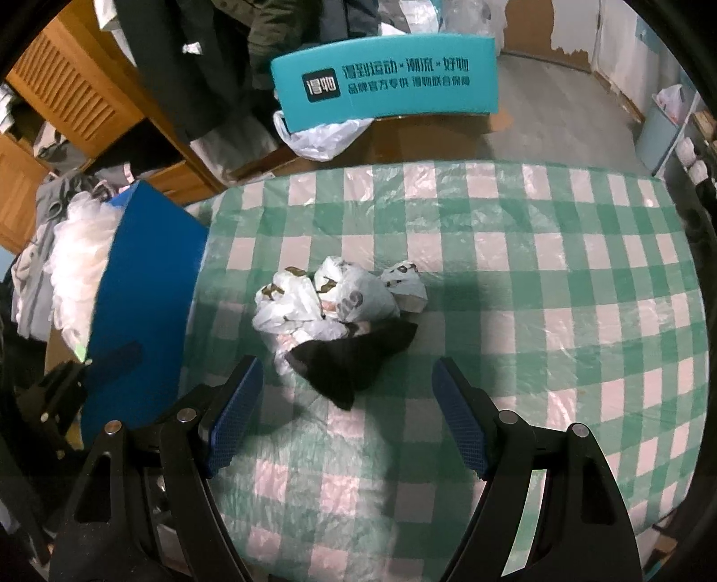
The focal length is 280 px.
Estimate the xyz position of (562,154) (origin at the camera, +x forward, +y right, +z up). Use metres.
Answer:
(0.590, 0.671, 0.423)

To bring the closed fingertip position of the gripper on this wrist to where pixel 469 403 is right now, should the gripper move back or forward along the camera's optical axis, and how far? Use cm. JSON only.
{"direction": "back", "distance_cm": 5.1}

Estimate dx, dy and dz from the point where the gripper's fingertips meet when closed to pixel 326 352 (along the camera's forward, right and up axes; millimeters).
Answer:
(60, -16, -7)

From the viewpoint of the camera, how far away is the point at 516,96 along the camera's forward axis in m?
0.709

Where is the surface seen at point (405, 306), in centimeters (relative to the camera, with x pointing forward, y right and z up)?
(19.7, 4.2, -1.2)

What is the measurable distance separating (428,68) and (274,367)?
42.3cm

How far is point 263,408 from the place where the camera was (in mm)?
211

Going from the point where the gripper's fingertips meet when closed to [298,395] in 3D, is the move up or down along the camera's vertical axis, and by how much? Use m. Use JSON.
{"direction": "down", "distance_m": 0.050}

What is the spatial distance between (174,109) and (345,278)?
0.527 m

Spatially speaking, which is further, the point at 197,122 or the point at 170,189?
the point at 170,189

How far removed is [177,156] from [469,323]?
0.949 meters

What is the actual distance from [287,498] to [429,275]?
8.78 inches

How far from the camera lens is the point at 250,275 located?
25.1 centimetres

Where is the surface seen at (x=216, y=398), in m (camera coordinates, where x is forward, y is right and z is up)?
(0.080, -0.044, -0.036)

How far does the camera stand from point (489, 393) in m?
0.180

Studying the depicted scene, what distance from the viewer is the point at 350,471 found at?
0.181 m

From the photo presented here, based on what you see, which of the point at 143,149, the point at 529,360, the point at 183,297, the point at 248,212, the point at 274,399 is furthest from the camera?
the point at 143,149

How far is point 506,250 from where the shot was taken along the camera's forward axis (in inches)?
8.22

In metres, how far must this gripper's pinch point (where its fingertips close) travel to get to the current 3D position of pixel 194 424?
0.078

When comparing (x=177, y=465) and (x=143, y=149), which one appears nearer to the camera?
(x=177, y=465)

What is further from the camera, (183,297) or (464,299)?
(183,297)

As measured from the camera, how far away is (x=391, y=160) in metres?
0.465

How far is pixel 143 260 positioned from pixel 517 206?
1.122 feet

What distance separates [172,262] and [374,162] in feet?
1.261

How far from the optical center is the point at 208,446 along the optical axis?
0.063 m

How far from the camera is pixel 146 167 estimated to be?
0.758 metres

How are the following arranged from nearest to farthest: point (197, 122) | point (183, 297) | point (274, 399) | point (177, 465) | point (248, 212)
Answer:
1. point (177, 465)
2. point (274, 399)
3. point (183, 297)
4. point (248, 212)
5. point (197, 122)
